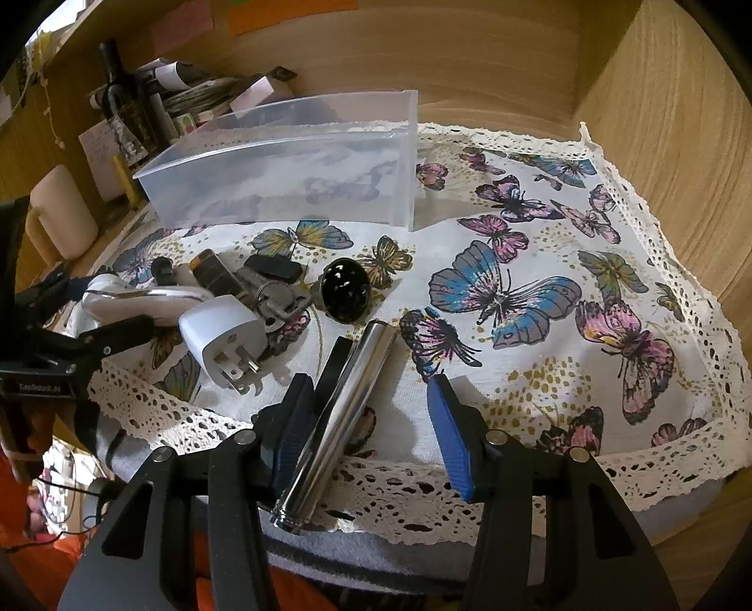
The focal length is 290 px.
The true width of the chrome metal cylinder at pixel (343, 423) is 15 mm.
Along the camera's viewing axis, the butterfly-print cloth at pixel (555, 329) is 130 mm out.
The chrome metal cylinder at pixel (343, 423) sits 112 mm from the camera.
